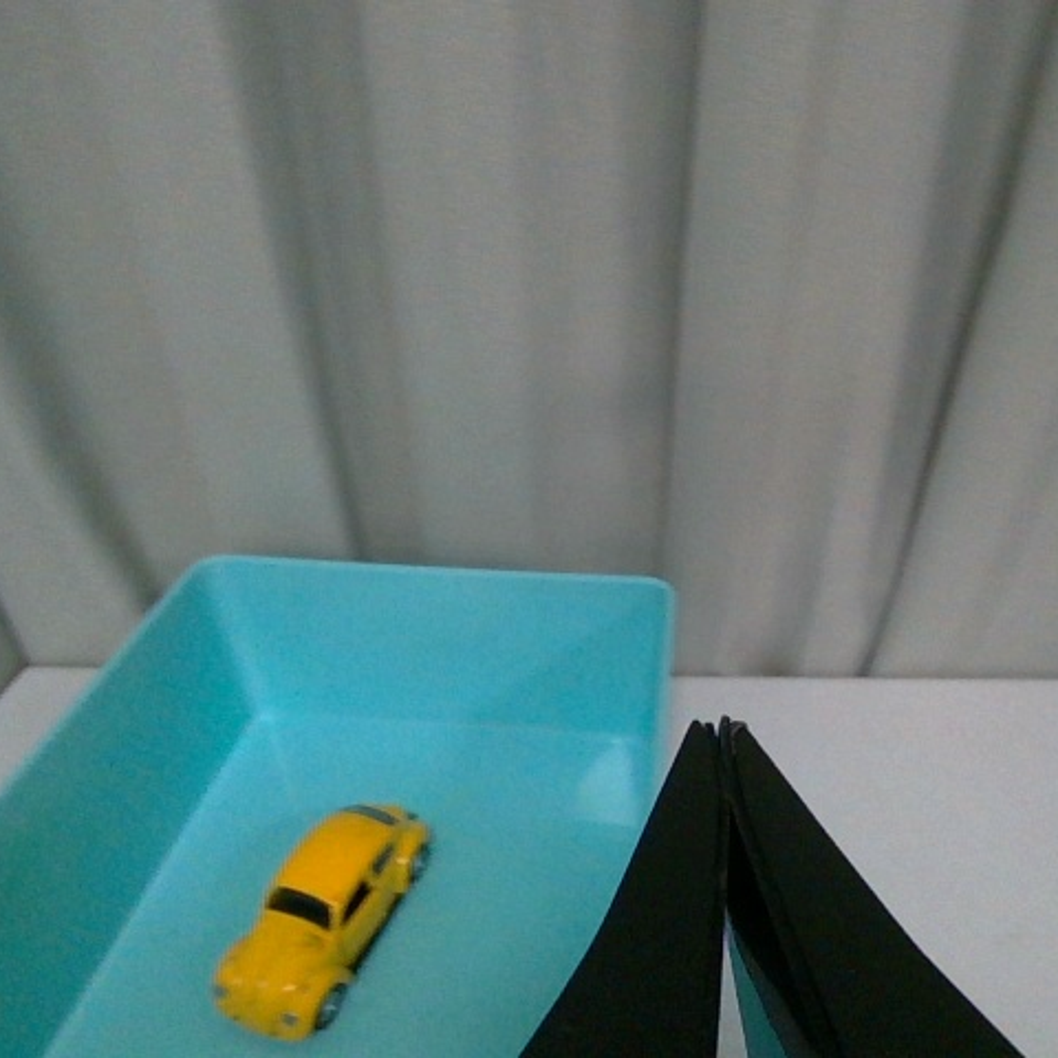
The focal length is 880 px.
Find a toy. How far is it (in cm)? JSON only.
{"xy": [285, 975], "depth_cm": 33.5}
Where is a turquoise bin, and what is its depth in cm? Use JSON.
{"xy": [285, 693], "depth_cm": 48.0}
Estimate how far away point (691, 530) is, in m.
0.45
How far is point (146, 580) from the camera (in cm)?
49.2
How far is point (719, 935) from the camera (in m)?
0.07
